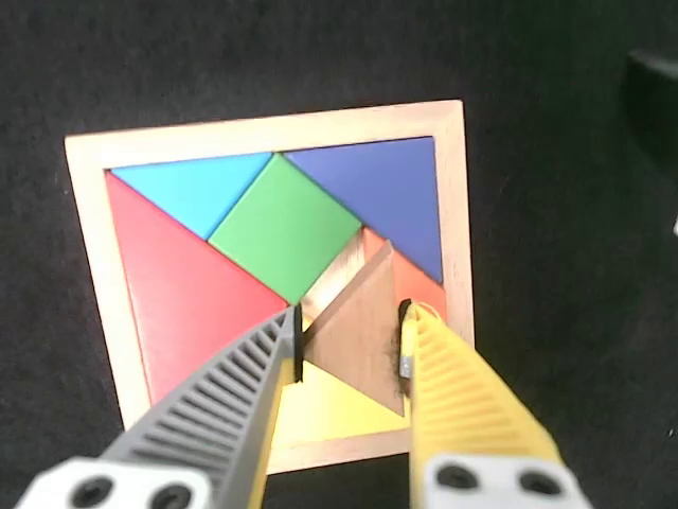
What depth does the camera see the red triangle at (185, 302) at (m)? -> The depth is 0.157 m.
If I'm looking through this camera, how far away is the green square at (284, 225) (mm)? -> 157 mm from the camera.
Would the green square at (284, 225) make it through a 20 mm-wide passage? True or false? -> false
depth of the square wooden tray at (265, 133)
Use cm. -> About 15.2 cm from the camera.
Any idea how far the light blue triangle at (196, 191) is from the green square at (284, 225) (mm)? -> Looks like 29 mm.
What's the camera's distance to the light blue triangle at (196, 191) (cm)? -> Close to 15.1 cm.
